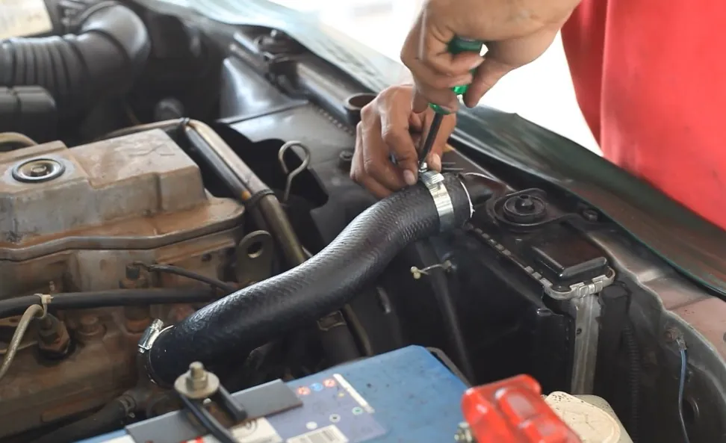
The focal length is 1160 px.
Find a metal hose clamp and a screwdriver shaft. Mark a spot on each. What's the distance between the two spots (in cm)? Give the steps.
Metal hose clamp: at (439, 198), depth ~ 98.4 cm
Screwdriver shaft: at (429, 138), depth ~ 100.8 cm
Offset across the image ~ 5.3 cm
Depth offset = 100.8 - 98.4 = 2.4 cm
Straight-line distance = sqrt(offset across the image**2 + depth offset**2) = sqrt(5.3**2 + 2.4**2) = 5.8 cm
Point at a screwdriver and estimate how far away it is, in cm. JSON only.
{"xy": [457, 90], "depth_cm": 92.6}
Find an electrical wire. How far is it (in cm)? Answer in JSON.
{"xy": [190, 276], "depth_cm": 98.1}
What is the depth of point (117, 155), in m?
1.04
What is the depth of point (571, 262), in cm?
93.6
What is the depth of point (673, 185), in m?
1.09
